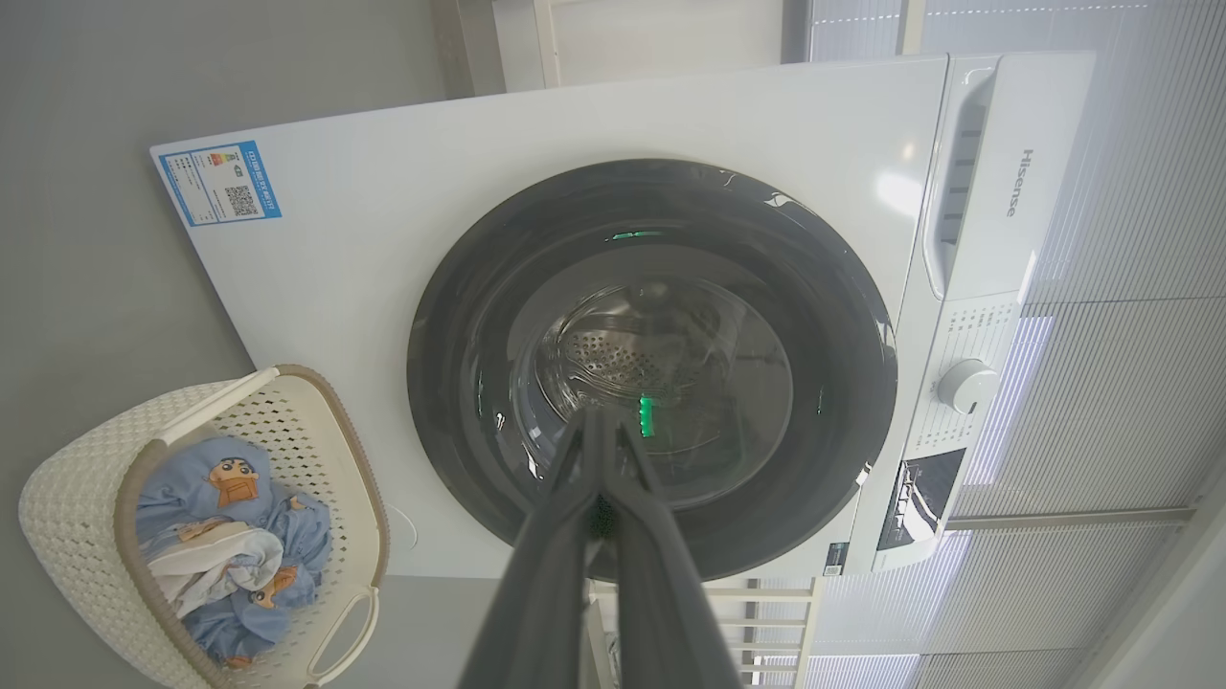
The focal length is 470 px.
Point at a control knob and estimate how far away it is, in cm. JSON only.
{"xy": [966, 386], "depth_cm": 47.0}
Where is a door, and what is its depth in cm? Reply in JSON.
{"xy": [460, 383], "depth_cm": 48.0}
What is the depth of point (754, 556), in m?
0.55
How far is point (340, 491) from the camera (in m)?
0.55
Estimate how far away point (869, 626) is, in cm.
225.7
